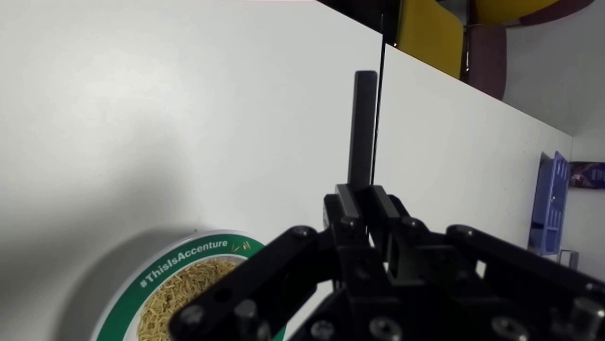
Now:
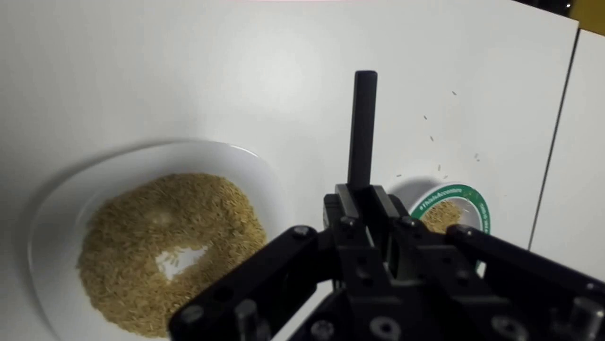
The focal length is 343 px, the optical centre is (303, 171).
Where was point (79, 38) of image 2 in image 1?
out of view
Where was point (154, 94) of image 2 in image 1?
out of view
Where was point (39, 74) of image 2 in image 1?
out of view
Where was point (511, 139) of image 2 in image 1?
[308, 167]
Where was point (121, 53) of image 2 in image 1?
out of view
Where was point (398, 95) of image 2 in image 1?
[91, 97]
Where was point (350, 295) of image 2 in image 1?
on the gripper
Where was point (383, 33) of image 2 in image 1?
out of view
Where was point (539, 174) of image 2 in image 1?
hidden
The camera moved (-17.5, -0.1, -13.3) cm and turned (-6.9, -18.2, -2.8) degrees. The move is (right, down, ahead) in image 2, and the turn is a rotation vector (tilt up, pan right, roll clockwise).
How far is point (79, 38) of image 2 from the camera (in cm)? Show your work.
Match in image 1: out of view, so can't triangulate
Depth by eye ≈ 26.6 cm
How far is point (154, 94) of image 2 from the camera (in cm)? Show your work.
Match in image 1: out of view, so can't triangulate
Depth by eye ≈ 29.6 cm
